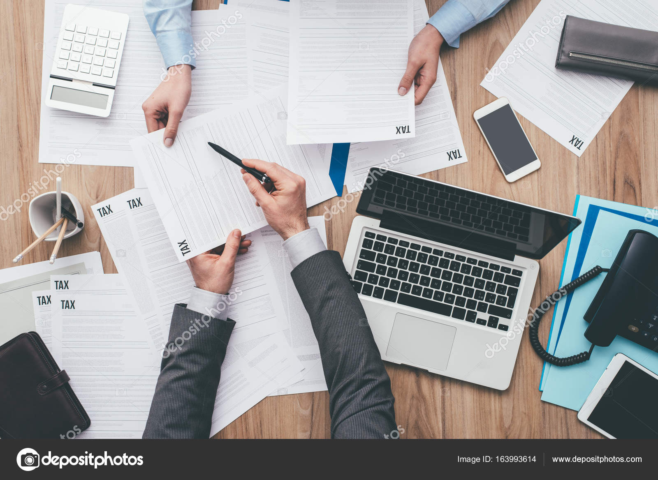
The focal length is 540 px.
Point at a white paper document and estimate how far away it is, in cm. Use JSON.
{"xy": [220, 182], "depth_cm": 88.1}
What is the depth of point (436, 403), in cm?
90.2
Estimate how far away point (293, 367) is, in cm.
90.8
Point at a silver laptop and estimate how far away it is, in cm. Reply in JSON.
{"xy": [448, 273], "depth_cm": 88.5}
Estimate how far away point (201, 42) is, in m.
0.916
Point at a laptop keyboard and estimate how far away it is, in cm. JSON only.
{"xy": [436, 280], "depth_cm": 88.6}
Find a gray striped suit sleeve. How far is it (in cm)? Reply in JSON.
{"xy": [345, 350], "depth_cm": 81.3}
